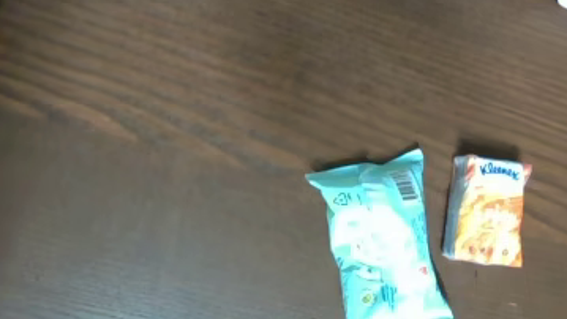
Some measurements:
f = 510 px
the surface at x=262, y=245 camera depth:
35 cm
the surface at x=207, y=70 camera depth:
36 cm
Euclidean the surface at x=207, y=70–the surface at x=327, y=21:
9 cm
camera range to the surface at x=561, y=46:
39 cm
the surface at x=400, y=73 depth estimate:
38 cm
